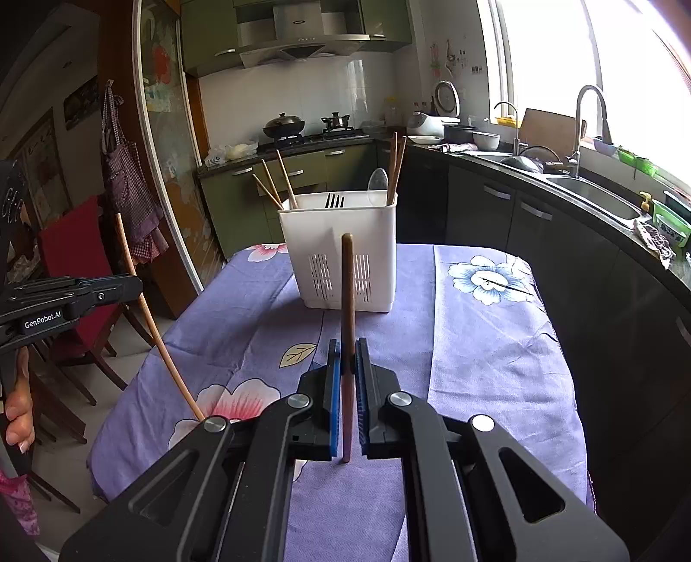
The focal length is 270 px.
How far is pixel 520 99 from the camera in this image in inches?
40.85

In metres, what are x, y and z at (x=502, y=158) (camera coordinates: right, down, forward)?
(0.765, -0.611, 1.010)

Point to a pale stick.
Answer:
(146, 311)

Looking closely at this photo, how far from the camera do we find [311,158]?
159.1 cm

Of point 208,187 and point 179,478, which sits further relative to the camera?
point 208,187

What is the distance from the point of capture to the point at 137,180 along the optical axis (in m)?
0.95

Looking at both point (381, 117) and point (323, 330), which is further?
point (381, 117)

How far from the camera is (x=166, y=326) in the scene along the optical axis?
1.49m

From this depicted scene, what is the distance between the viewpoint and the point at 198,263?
4.692ft

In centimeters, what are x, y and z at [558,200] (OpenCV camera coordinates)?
(59.3, -23.4, 52.8)

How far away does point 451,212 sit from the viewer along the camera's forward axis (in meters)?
1.13

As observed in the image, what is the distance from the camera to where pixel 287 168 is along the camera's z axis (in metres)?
1.58

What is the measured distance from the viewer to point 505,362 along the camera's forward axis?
0.27m

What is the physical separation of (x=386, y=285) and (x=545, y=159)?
3.816 feet

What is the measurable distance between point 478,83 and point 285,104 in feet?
5.02

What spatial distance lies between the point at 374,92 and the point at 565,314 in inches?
91.53

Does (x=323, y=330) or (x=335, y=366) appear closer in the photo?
(x=335, y=366)

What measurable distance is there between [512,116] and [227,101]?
213.5 cm
